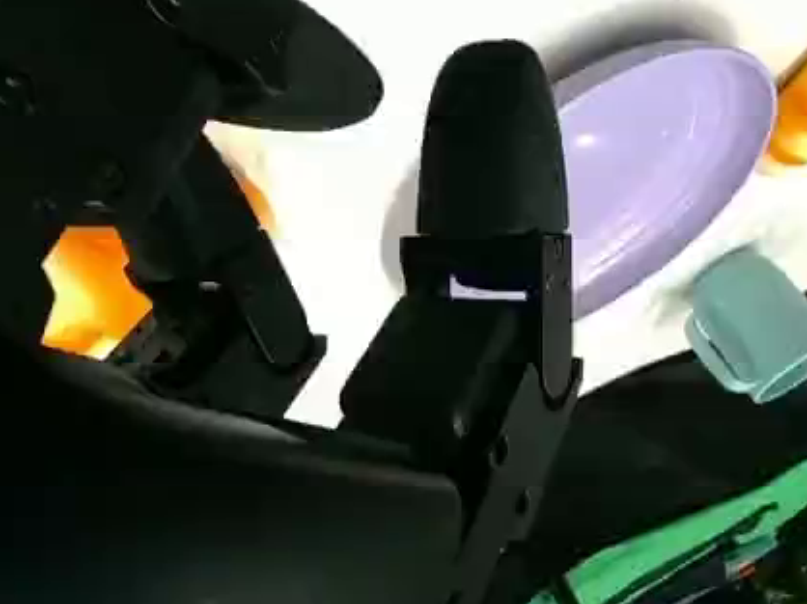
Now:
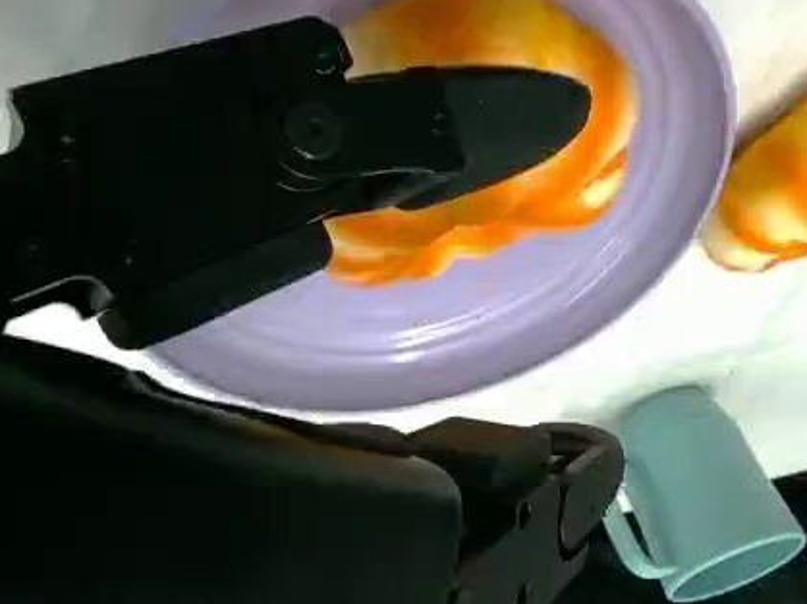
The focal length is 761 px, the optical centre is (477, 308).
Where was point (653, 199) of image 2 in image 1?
[721, 151]
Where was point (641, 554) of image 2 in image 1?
[733, 376]
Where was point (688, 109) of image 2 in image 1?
[745, 100]
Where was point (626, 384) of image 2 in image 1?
[697, 260]
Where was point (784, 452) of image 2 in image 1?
out of view
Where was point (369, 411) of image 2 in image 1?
hidden
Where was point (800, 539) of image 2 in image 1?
out of view
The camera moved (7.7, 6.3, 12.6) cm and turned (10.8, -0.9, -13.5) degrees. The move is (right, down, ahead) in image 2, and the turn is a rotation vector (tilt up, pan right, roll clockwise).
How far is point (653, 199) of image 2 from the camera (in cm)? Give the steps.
In image 1: (721, 151)
Lens distortion: small
With the camera's turn undone = (721, 151) rotated by (-10.8, 0.9, 13.5) degrees = (744, 357)
Disparity in y = 357 − 199 = 158 px
Pixels from centre = 357 − 308 = 49 px
Depth = (focal length × move down − pixels from centre × move ahead) / disparity = (761 × 6.3 − 49 × 12.6) / 158 = (4794.3 − 617.4) / 158 = 4176.9 / 158 = 26.4 cm
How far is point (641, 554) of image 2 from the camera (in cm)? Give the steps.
In image 1: (733, 376)
Lens distortion: small
With the camera's turn undone = (733, 376) rotated by (-10.8, 0.9, 13.5) degrees = (716, 588)
Disparity in x = 716 − 641 = 75 px
Pixels from centre = 716 − 477 = 239 px
Depth = (focal length × move right − pixels from centre × move ahead) / disparity = (761 × 7.7 − 239 × 12.6) / 75 = (5859.7 − 3011.4) / 75 = 2848.3 / 75 = 38.0 cm
